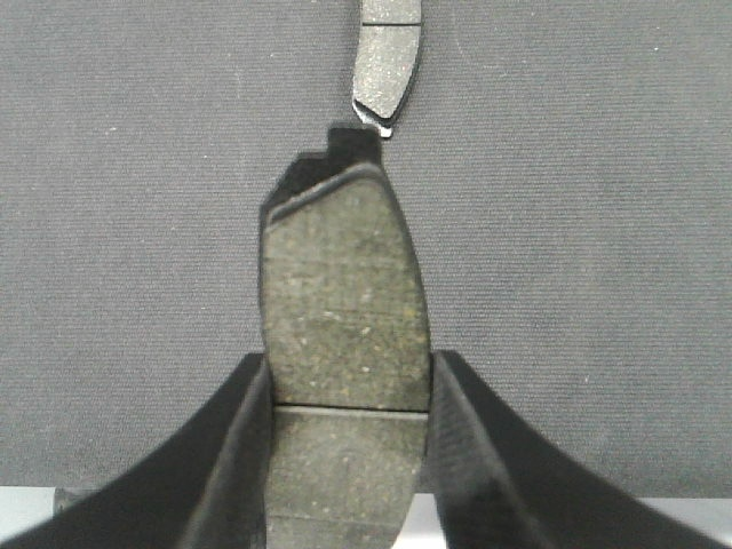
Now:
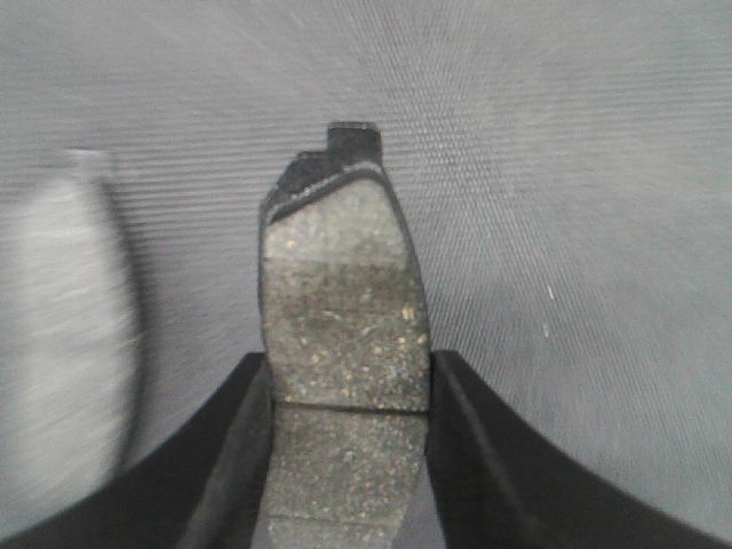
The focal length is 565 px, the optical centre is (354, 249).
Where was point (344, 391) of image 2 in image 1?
moved
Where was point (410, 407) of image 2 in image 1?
moved
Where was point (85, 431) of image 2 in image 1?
[405, 76]
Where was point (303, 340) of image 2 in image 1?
moved
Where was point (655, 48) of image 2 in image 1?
out of view
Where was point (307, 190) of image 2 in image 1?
moved
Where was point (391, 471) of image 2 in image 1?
moved
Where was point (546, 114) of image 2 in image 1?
out of view
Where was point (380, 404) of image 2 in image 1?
moved
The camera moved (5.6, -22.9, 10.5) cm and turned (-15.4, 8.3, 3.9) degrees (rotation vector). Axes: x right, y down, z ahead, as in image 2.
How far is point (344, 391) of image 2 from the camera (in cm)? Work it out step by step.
In image 1: it moved, so can't triangulate
Depth ≈ 11.2 cm
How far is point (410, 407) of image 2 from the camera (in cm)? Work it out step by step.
In image 1: it moved, so can't triangulate
Depth ≈ 11.2 cm
